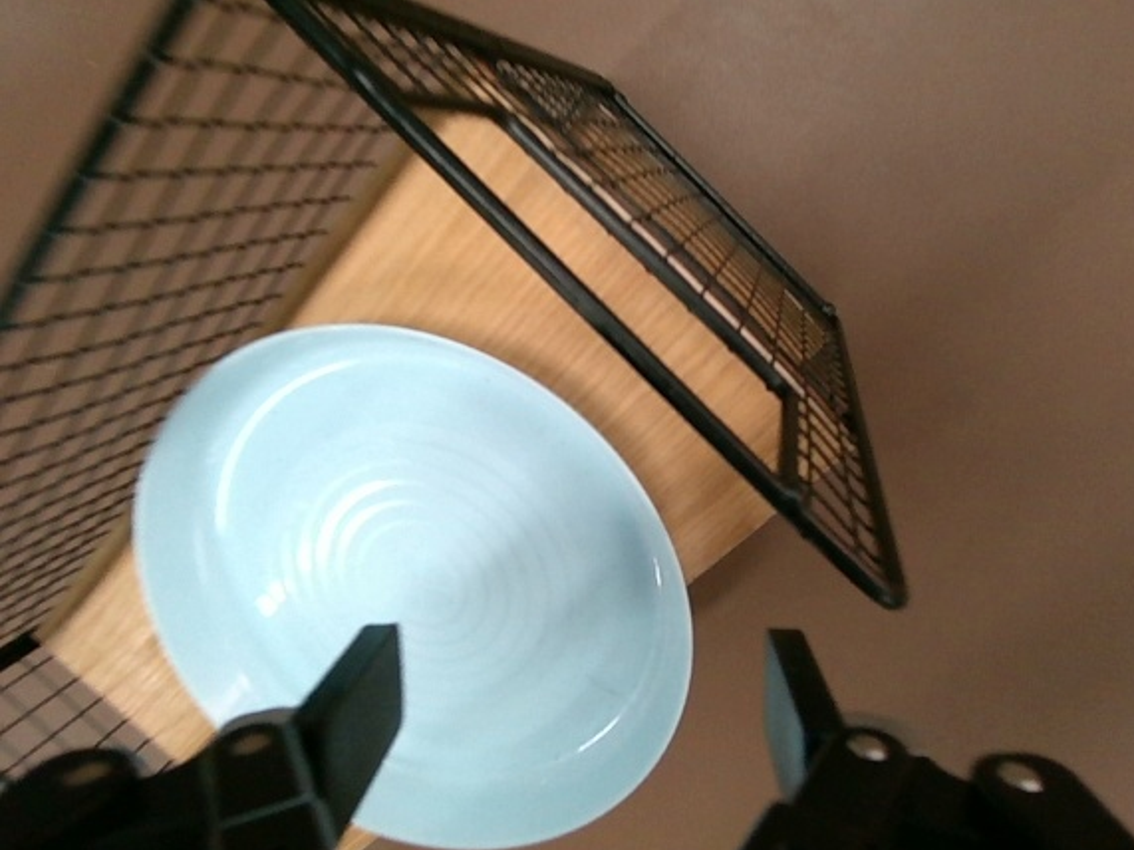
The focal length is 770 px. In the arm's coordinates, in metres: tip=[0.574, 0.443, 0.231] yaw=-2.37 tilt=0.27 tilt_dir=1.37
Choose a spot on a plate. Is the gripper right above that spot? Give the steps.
Plate: at (350, 477)
Going straight down, the gripper lands at: (642, 545)
Gap right in the image ~ -0.091 m
Gap up in the image ~ 0.012 m
Image right, in the arm's axes = (cos(yaw), sin(yaw)) = (cos(-2.37), sin(-2.37)) = (-0.717, -0.697)
Image up, in the arm's axes = (-sin(yaw), cos(yaw)) = (0.697, -0.717)
Move = gap right * image right + gap up * image up = -0.091 * (-0.717, -0.697) + 0.012 * (0.697, -0.717) = (0.074, 0.055) m
Goal = tip + move = (0.574, 0.443) + (0.074, 0.055) = (0.648, 0.498) m
Distance to move = sqrt(0.074**2 + 0.055**2) = 0.092 m
Lined up (within 0.02 m)? 0.092 >= 0.02, so no
